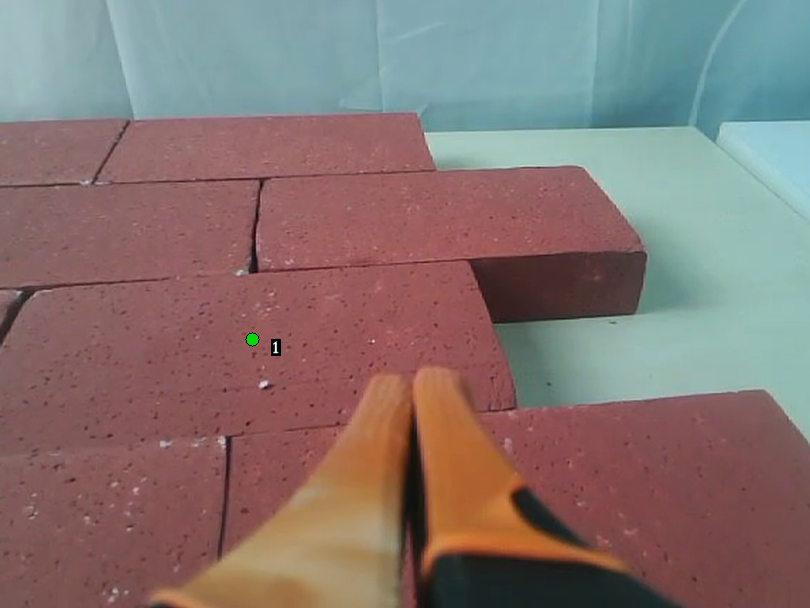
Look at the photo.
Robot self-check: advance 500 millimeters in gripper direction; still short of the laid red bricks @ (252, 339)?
No.
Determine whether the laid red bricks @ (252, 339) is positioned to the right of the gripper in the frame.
No.
